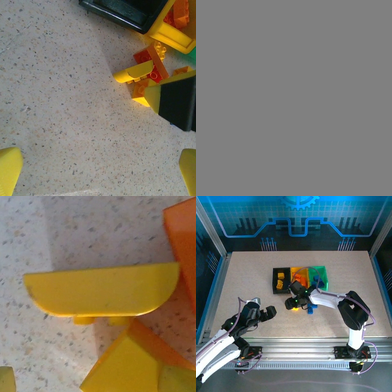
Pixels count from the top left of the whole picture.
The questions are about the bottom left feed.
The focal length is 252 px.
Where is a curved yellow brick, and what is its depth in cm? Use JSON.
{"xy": [100, 289], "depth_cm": 9.8}
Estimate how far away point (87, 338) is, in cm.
13.5
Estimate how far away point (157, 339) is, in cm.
11.8
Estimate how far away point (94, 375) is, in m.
0.10
